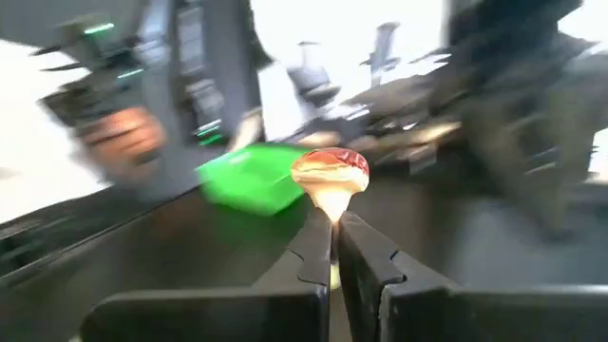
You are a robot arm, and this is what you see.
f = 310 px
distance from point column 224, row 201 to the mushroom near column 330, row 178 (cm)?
43.0 centimeters

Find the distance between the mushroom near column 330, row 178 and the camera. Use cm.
10.7 centimeters

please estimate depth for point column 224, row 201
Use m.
0.508 meters

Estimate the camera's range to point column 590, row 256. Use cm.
32.2 centimeters

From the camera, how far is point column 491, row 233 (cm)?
37.3 centimeters

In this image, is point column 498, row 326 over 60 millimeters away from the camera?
no

